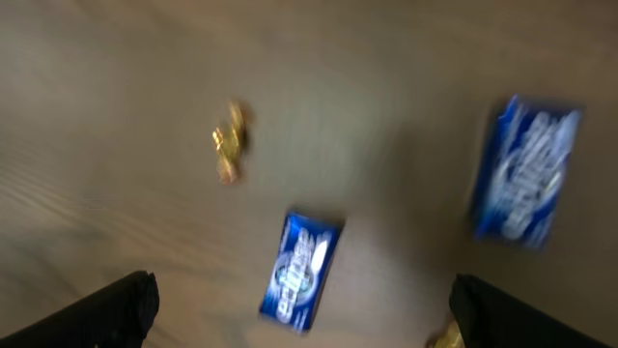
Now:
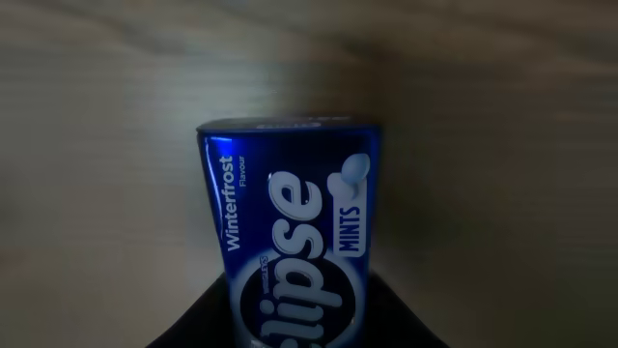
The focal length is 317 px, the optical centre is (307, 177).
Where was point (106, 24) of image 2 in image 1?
[371, 53]
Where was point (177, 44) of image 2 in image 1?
[408, 70]
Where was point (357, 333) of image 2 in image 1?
on the gripper
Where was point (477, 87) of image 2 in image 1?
[602, 125]
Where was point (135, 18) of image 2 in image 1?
[388, 52]
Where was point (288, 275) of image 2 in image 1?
moved
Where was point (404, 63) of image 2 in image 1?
[550, 102]
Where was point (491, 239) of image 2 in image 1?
[598, 234]
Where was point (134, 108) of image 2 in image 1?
[371, 101]
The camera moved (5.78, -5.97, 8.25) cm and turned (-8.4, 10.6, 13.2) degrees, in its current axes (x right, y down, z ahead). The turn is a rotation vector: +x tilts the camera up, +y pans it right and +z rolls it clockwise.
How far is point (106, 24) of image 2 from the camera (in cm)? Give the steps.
Match in image 1: (371, 53)
Lens distortion: small
With the camera's turn undone = (371, 53) rotated by (8.4, -10.6, -13.2) degrees = (277, -8)
Parallax in x = 277 − 106 = 171 px
Pixels from centre = 277 − 307 = -30 px
Depth = (focal length × move right − pixels from centre × move ahead) / parallax = (317 × 5.78 − (-30) × 8.25) / 171 = (1832.26 − (-247.5)) / 171 = 2079.76 / 171 = 12.2 cm
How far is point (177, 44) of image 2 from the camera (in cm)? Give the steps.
Match in image 1: (408, 70)
Lens distortion: small
With the camera's turn undone = (408, 70) rotated by (8.4, -10.6, -13.2) degrees = (318, 6)
Parallax in x = 318 − 177 = 141 px
Pixels from centre = 318 − 307 = 11 px
Depth = (focal length × move right − pixels from centre × move ahead) / parallax = (317 × 5.78 − 11 × 8.25) / 141 = (1832.26 − 90.75) / 141 = 1741.51 / 141 = 12.4 cm
